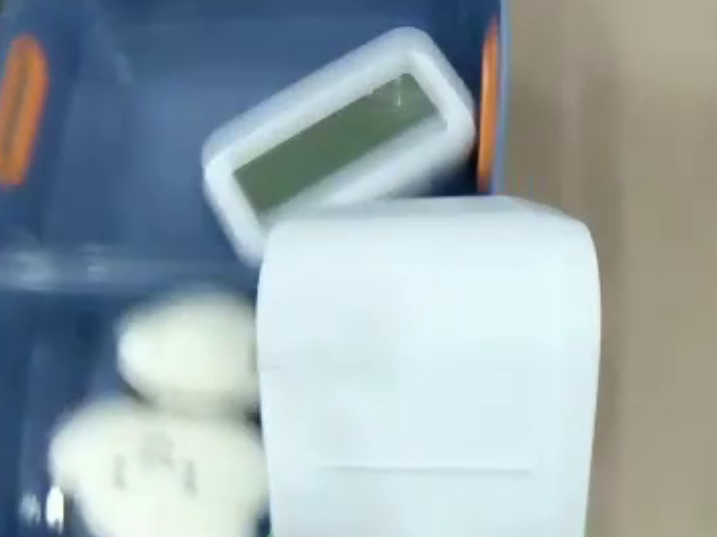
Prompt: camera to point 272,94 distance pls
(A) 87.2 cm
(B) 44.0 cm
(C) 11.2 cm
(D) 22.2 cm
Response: (B)

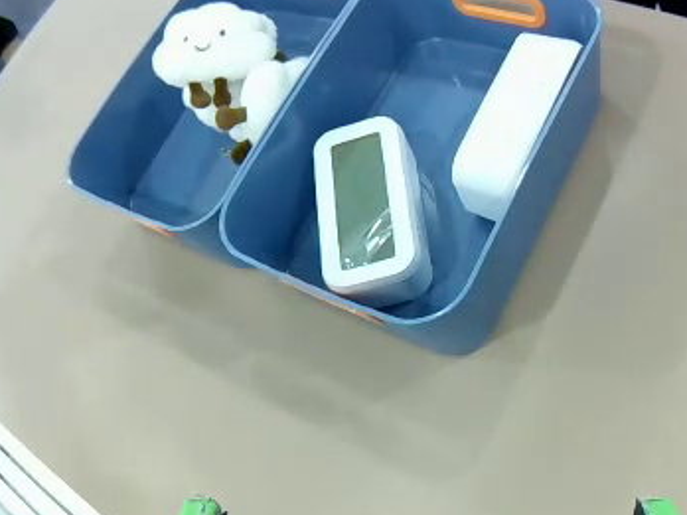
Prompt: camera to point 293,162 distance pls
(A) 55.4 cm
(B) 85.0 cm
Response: (A)

